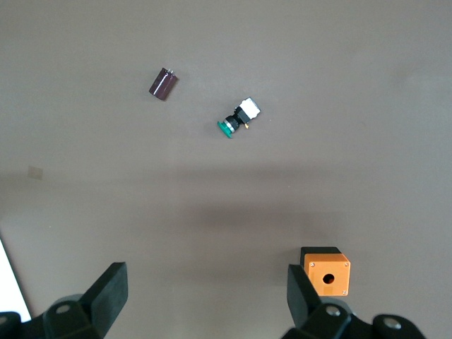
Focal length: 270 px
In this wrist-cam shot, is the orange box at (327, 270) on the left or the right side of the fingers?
right

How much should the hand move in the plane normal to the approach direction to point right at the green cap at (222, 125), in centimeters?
right 0.4 cm; up 10.3 cm

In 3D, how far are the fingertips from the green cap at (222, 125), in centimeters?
36.9 cm

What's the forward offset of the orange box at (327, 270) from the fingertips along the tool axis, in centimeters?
32.8 cm

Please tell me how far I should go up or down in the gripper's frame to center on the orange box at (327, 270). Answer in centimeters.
down 16.7 cm

